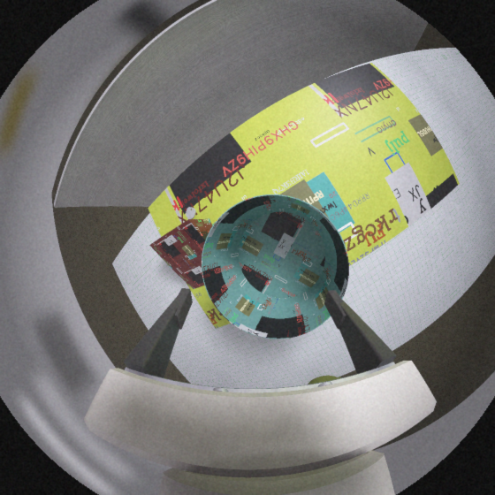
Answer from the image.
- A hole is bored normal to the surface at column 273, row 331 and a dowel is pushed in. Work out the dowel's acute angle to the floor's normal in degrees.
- Around 84 deg
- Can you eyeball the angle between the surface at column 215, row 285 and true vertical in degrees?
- Around 6 deg
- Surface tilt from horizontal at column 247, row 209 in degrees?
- Around 83 deg
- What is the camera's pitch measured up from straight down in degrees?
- Around 19 deg
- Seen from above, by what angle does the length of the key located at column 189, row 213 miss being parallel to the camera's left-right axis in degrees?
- Around 72 deg
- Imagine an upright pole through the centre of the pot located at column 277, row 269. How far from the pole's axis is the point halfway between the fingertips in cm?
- Around 1.7 cm
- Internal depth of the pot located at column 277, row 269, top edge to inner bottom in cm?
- Around 10.5 cm
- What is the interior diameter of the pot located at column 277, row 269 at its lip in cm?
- Around 18.4 cm
